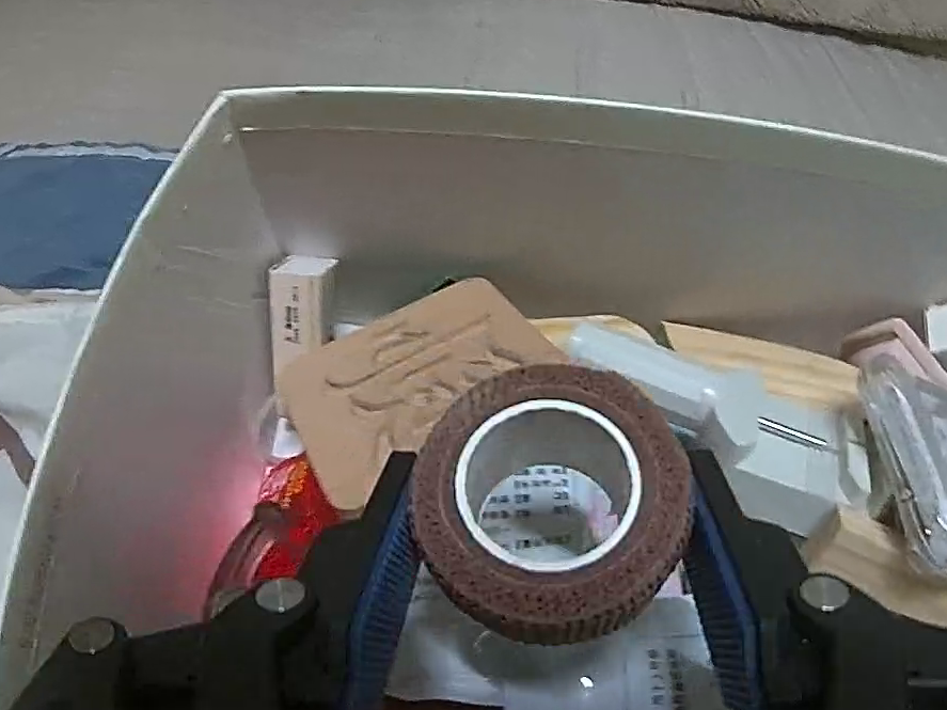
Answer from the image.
Does the brown bandage roll at (590, 422) fit in 8 centimetres of space side to side? Answer yes or no.

yes

Which would the camera see as farther away: the white box at (649, 215) or the brown bandage roll at (590, 422)?

the white box

